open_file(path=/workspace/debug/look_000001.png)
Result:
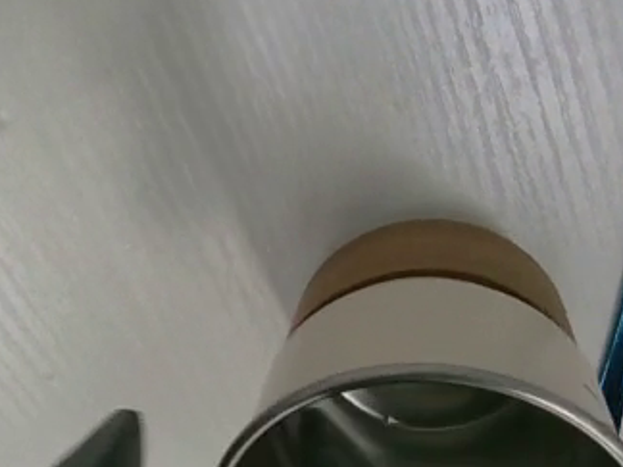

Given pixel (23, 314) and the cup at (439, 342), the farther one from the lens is pixel (23, 314).
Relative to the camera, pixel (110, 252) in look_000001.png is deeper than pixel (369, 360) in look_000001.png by 61 mm.
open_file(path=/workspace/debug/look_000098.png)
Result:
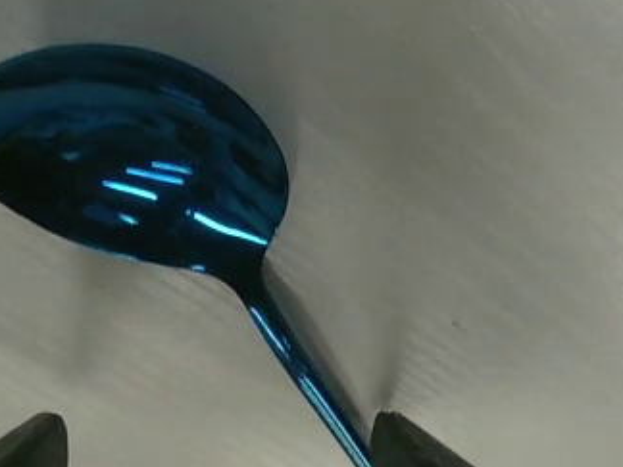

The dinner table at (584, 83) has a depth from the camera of 107 mm.
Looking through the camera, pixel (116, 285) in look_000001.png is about 197 mm away.
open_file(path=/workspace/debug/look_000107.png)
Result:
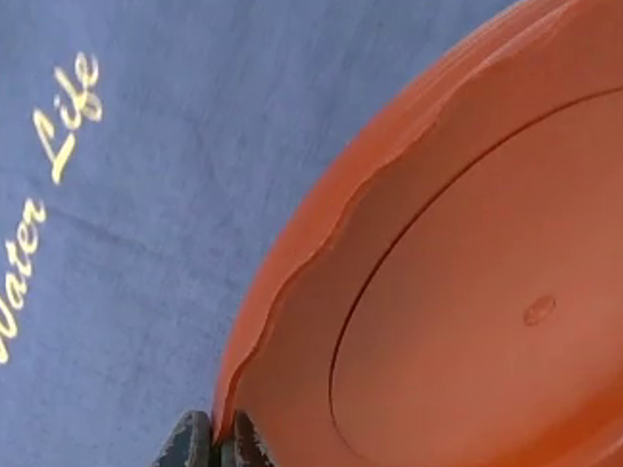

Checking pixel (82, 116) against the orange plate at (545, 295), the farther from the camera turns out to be pixel (82, 116).
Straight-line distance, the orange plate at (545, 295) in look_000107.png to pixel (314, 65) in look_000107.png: 188 mm.
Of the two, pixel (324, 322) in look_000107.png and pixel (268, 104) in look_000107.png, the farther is pixel (268, 104) in look_000107.png.
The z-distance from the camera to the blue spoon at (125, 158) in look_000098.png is 105 mm.
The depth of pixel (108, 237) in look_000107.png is 342 mm.
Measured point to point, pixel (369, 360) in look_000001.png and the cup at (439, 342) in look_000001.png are 12 mm apart.
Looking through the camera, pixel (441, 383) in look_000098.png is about 144 mm away.
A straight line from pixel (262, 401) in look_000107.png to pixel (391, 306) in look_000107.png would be 32 mm long.
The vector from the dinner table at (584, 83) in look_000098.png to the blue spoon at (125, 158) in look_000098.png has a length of 63 mm.
